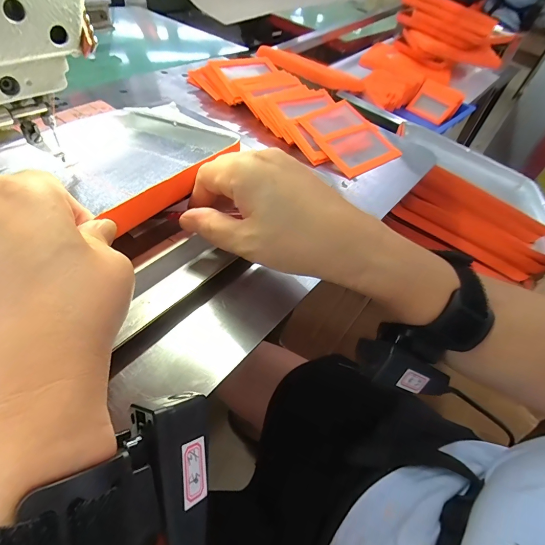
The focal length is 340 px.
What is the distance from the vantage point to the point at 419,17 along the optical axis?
39.70 inches

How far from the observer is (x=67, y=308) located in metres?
0.120

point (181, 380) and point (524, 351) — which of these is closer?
point (181, 380)

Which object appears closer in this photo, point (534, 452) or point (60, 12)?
point (60, 12)

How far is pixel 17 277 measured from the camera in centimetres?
11.8

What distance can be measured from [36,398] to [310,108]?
42.1 cm

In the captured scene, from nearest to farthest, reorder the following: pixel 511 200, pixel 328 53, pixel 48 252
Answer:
pixel 48 252 → pixel 511 200 → pixel 328 53

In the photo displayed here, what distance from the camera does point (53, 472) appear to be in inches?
3.79

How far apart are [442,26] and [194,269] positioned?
3.612 ft

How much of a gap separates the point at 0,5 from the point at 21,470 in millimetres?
226

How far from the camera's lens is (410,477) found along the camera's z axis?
28.5 centimetres

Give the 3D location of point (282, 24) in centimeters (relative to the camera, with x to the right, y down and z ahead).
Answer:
(3.1, -78.3, 106.2)

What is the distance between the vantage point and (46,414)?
101 mm

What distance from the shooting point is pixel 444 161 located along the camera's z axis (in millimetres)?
588

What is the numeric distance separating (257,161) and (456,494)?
0.291 metres

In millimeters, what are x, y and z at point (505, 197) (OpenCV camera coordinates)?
(419, -135, 605)

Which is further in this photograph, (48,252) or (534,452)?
(534,452)

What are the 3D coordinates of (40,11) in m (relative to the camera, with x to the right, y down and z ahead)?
(-0.133, -0.150, 0.193)

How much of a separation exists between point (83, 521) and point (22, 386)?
0.140 ft

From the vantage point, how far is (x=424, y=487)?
27.1 cm

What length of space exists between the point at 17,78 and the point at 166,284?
0.160 meters

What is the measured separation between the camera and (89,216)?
19.5 cm

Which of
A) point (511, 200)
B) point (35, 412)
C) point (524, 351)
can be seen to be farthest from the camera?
point (511, 200)
